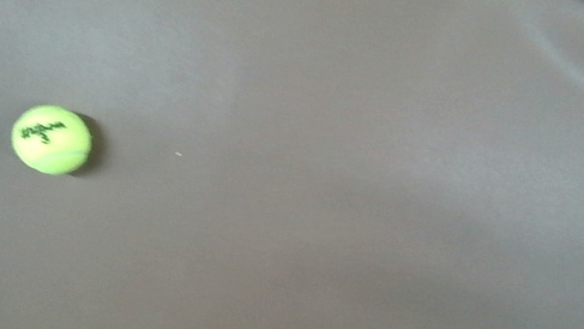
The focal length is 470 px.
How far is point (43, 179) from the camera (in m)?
0.51
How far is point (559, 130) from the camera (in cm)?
54.8
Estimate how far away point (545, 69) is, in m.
0.54
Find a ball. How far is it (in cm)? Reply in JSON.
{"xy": [49, 135], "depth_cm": 44.6}
